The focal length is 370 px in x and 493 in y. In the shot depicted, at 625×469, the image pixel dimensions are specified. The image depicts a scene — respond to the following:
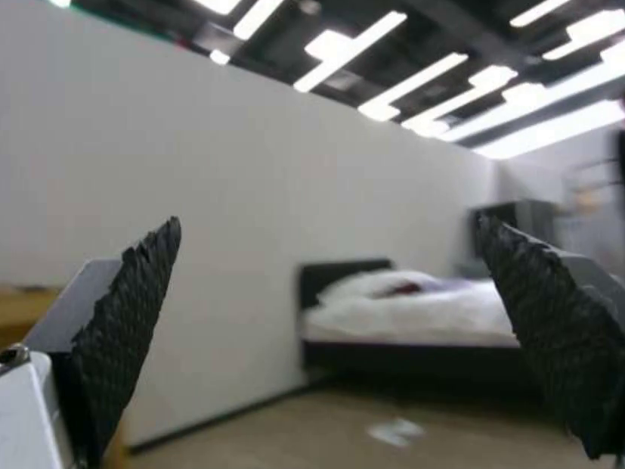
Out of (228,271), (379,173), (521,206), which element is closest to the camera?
(228,271)

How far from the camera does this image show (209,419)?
101.29 inches

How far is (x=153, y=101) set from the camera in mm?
2558

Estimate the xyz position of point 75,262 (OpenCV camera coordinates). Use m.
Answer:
(-1.399, 0.125, 2.120)

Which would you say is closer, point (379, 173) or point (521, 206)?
point (379, 173)

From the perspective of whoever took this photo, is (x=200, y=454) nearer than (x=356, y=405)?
Yes

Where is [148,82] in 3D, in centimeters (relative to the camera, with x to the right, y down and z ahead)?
(-115.5, -80.7, 254.7)

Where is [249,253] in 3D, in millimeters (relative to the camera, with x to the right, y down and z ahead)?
(-508, 114, 2974)

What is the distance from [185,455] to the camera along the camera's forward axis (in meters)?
2.146

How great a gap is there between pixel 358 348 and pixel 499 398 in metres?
0.951

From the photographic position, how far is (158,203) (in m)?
2.515

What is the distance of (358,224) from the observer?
393.1 centimetres

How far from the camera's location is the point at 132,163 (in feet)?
7.942

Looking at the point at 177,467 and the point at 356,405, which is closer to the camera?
the point at 177,467

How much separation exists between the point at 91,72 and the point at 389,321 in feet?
7.589

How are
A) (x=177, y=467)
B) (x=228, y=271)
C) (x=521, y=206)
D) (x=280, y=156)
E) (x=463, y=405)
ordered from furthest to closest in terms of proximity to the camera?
(x=521, y=206)
(x=280, y=156)
(x=228, y=271)
(x=463, y=405)
(x=177, y=467)

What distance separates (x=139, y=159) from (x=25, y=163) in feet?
2.074

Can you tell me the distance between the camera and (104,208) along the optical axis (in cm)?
227.4

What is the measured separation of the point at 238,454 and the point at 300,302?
1.317 metres

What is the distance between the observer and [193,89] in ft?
9.129

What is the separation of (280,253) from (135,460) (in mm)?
1564

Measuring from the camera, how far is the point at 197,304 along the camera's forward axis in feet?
8.618

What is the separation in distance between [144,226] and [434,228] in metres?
3.782
